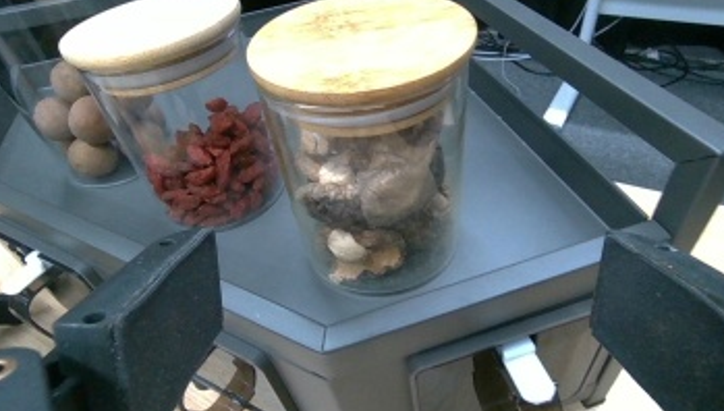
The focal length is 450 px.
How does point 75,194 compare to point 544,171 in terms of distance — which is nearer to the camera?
point 544,171

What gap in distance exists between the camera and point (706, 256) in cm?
31.2

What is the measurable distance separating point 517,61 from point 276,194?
1.87 metres

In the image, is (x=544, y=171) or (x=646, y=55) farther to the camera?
(x=646, y=55)

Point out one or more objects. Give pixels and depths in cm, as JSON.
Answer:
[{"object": "round bamboo lid", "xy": [362, 46], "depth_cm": 12.8}]

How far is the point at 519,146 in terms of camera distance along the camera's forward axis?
0.23m

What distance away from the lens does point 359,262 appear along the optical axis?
0.523ft

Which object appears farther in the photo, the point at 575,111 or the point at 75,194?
the point at 575,111

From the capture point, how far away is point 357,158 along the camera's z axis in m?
0.13

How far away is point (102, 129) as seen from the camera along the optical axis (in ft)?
0.74

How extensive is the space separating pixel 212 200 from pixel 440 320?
0.11m

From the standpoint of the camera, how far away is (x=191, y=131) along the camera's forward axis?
17.7 cm

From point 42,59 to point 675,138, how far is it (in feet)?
0.81

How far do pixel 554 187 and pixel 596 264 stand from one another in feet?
0.20

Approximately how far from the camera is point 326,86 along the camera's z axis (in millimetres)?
114

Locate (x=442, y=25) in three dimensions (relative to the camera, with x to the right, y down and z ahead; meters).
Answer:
(0.023, -0.052, 0.132)

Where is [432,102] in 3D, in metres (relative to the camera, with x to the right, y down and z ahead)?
(0.019, -0.027, 0.121)

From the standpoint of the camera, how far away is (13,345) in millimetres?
325
